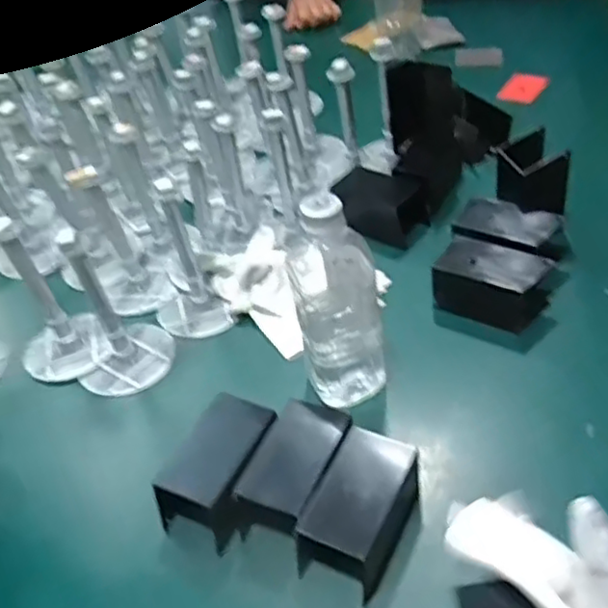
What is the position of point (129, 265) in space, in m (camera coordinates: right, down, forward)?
(-0.189, -0.042, 0.727)

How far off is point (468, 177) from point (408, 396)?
37.4cm

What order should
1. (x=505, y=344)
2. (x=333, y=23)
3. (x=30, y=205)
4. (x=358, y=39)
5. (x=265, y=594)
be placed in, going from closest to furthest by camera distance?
(x=265, y=594), (x=505, y=344), (x=30, y=205), (x=358, y=39), (x=333, y=23)

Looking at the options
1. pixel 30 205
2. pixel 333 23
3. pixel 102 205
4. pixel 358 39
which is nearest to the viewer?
pixel 102 205

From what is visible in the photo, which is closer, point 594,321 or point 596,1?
point 594,321

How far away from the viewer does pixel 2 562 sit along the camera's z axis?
1.713 ft

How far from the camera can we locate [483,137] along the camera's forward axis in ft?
2.794

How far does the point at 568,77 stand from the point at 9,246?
0.838m

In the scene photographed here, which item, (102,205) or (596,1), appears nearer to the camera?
(102,205)

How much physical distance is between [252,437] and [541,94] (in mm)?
754

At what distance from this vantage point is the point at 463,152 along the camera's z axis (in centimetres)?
81.6

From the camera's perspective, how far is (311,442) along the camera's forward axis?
0.488 m

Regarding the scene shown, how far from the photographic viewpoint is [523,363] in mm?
587

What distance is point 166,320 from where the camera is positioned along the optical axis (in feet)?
2.284

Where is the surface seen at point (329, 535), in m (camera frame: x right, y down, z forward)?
(0.017, 0.155, 0.431)

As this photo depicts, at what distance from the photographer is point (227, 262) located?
72.8 cm

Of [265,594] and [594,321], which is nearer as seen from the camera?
[265,594]

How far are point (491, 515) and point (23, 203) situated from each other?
754 mm

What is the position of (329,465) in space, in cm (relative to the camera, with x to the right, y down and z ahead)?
(1.9, 11.9, 47.3)

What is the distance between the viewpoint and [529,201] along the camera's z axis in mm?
663

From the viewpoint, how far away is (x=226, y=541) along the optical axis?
19.61 inches

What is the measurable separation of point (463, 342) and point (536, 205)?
171 mm

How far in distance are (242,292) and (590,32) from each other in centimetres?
89.7
